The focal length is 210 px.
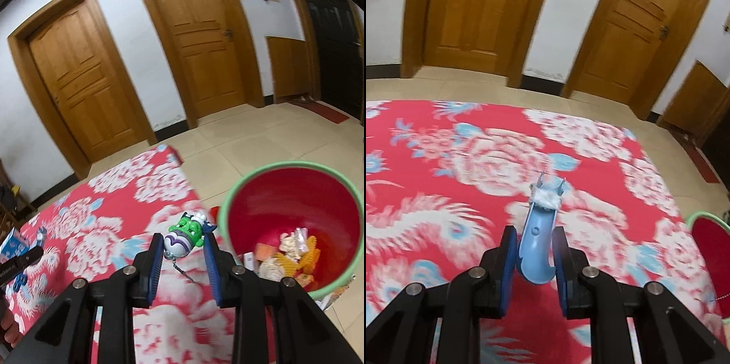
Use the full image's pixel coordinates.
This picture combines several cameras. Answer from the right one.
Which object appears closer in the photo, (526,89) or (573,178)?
(573,178)

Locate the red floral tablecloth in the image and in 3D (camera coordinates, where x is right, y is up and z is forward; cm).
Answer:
(470, 164), at (-8.4, 1.9, 21.9)

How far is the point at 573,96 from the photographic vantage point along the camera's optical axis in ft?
5.828

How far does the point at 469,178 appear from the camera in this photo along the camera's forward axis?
206mm

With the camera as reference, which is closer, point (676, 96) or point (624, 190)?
point (624, 190)

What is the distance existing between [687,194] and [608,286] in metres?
1.701

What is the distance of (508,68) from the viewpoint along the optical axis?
157.4 cm

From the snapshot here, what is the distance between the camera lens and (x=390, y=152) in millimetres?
190

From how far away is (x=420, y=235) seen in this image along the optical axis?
0.151 m

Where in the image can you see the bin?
(714, 243)

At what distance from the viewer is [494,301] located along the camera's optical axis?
6.3 cm

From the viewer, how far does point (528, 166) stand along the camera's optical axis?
9.60 inches

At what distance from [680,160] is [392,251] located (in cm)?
213.8

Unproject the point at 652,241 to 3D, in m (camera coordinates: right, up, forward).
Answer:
(0.128, -0.071, 0.227)

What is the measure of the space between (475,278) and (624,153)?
31.6 cm

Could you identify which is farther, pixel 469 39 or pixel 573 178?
pixel 469 39

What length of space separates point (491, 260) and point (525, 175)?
15.4cm

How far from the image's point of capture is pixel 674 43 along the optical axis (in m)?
1.387

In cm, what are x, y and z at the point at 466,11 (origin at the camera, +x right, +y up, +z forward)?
(-61.4, 132.2, 115.3)
